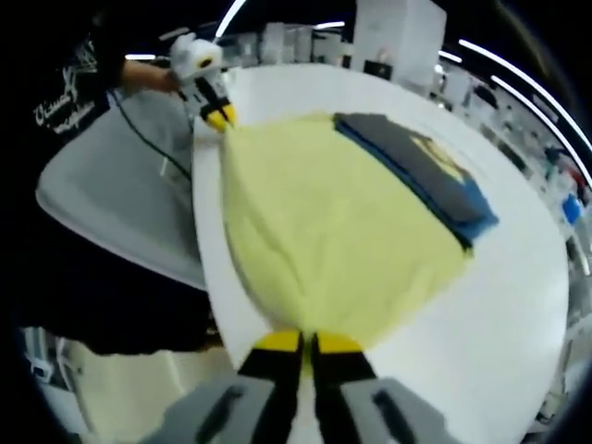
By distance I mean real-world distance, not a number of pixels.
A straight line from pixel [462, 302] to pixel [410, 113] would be 594 mm long.
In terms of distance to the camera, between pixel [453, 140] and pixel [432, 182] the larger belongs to pixel [453, 140].
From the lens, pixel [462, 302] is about 139 mm away.
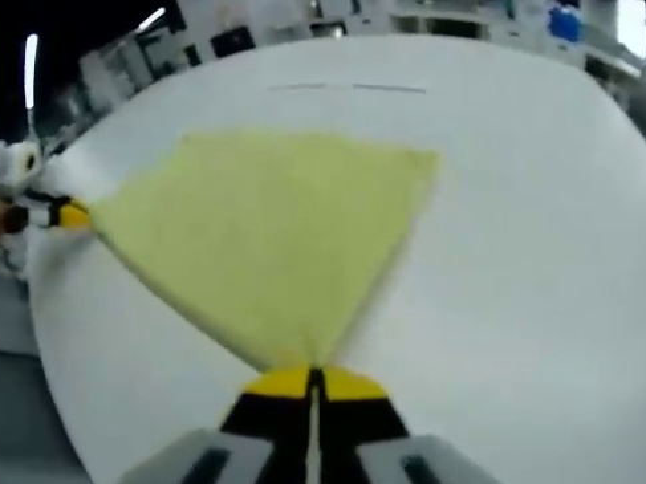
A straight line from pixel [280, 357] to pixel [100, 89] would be 6320 mm long.
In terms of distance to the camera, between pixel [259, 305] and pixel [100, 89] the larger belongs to pixel [100, 89].
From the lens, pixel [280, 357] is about 136 mm away.
